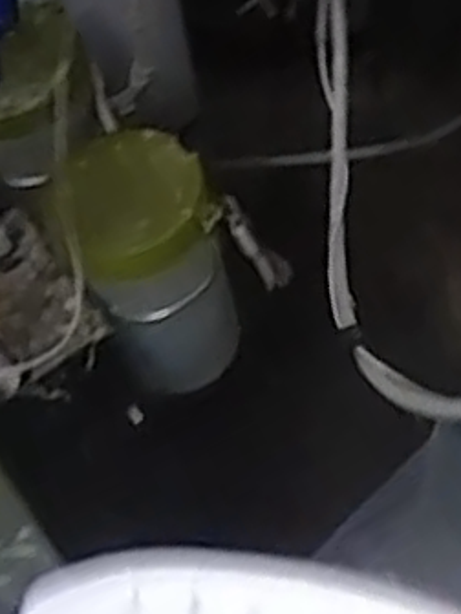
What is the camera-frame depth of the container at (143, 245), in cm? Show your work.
Edge pixels: (128, 129), (185, 394)
Actual size parallel to the image plane ≈ 13.1 cm
Size in pixels = √((185 - 128)² + (394 - 129)²) = 271 px
Focal length ≈ 1100 px
Distance = focal length · actual size / size in pixels = 1100 · 13.1 / 271 = 53.2 cm
